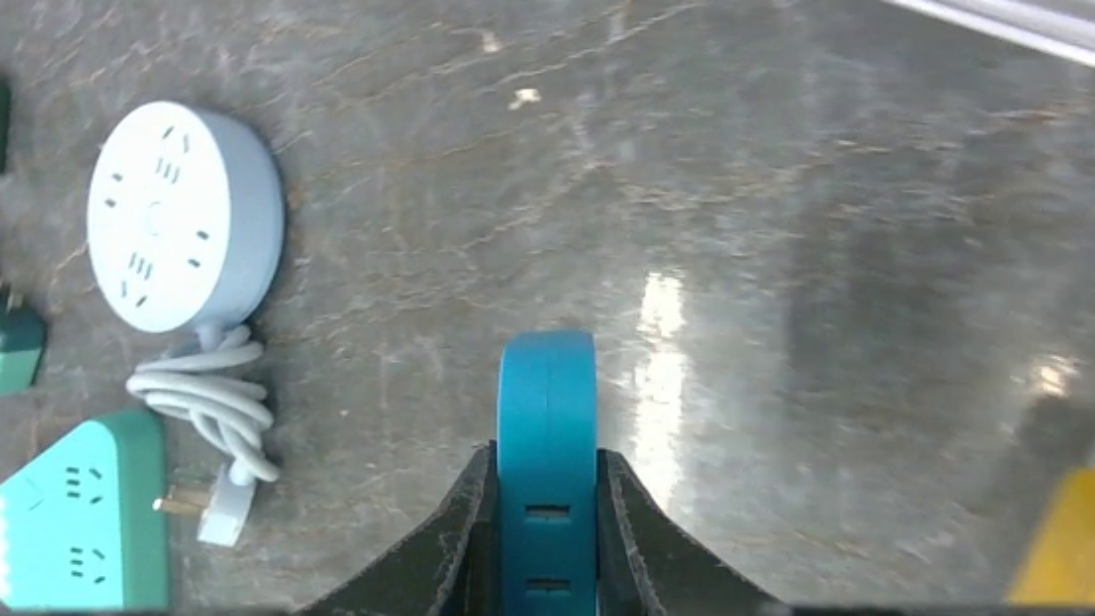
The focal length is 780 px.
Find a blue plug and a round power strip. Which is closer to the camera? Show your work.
Blue plug: at (547, 403), depth ≈ 12.7 cm
Round power strip: at (185, 210), depth ≈ 32.5 cm
Depths: 12.7 < 32.5
Closer to the camera: blue plug
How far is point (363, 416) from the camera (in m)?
0.334
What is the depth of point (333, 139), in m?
0.324
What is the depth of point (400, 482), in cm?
32.8
